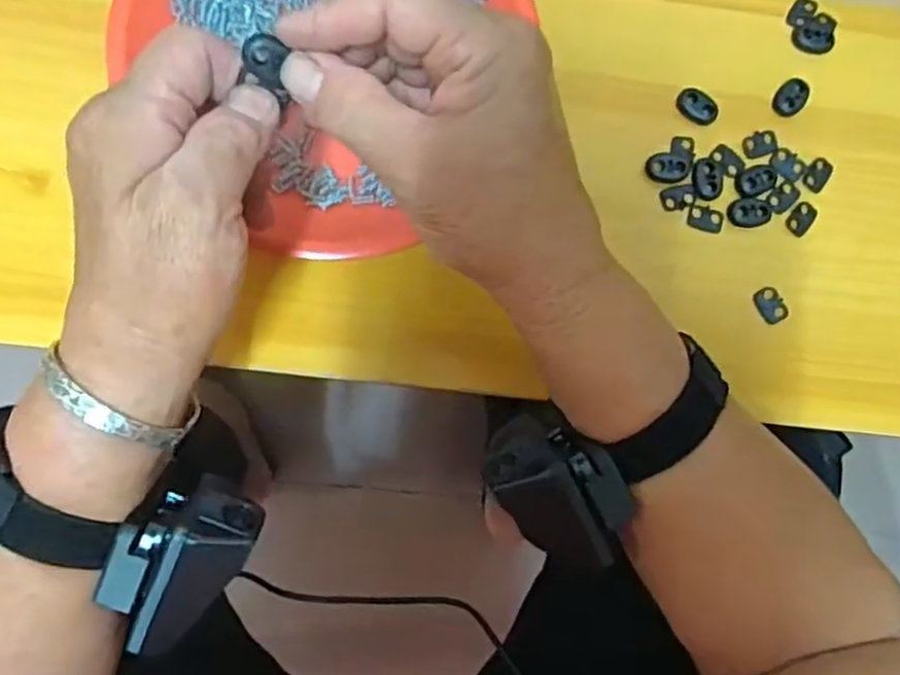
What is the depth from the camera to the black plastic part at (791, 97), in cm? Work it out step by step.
Opposite edges: (804, 81), (777, 114)
Physical span parallel to the image plane ≈ 2.3 cm
Span in pixels = √((804 − 777)² + (114 − 81)²) = 43 px
Focal length ≈ 710 px
Distance from the camera = focal length × physical span ÷ span in pixels = 710 × 2.3 ÷ 43 = 38.0 cm
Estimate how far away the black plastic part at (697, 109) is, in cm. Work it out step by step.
Opposite edges: (676, 96), (717, 116)
Physical span parallel to the image plane ≈ 2.4 cm
Span in pixels = √((717 − 676)² + (116 − 96)²) = 46 px
Distance from the camera = focal length × physical span ÷ span in pixels = 710 × 2.4 ÷ 46 = 37.0 cm
